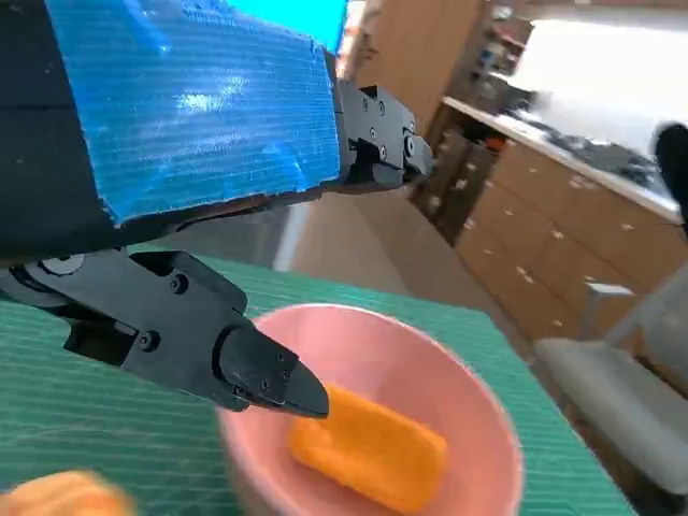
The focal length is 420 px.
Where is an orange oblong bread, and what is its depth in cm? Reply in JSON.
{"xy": [381, 454], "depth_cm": 26.7}
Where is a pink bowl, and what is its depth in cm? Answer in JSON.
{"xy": [359, 349], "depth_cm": 36.0}
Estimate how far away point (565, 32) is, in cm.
247.8
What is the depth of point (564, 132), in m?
2.35
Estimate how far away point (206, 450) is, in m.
0.30
